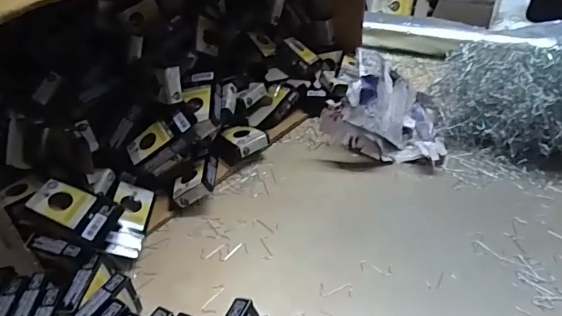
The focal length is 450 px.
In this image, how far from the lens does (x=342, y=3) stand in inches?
29.78

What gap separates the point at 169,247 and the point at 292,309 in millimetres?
178

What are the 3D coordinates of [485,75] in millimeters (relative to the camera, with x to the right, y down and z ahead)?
(283, -114, 622)

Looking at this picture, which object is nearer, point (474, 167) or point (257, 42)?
point (474, 167)

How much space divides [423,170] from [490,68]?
16.8 cm

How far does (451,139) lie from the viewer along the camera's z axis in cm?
65.6

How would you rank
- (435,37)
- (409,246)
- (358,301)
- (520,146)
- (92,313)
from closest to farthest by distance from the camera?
1. (92,313)
2. (358,301)
3. (409,246)
4. (520,146)
5. (435,37)

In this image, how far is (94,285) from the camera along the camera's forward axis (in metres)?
0.46

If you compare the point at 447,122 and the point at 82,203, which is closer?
the point at 82,203

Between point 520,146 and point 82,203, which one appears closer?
point 82,203

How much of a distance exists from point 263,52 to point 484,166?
379 mm

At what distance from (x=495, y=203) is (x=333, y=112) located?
0.24 m

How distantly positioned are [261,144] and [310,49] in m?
0.24

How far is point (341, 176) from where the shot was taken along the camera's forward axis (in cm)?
63.4

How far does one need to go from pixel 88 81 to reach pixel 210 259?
294mm

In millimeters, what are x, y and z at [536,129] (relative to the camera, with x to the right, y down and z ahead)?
(335, -38, 590)

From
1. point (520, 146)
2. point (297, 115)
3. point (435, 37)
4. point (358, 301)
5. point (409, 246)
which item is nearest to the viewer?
point (358, 301)

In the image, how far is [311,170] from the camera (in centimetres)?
65.0

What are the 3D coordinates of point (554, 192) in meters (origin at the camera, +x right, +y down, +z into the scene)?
(0.344, 0.043, 0.568)

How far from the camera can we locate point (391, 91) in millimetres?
645

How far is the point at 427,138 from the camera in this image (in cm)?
65.3

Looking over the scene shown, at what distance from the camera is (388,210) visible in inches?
22.45

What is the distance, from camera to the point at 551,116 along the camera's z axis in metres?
0.57
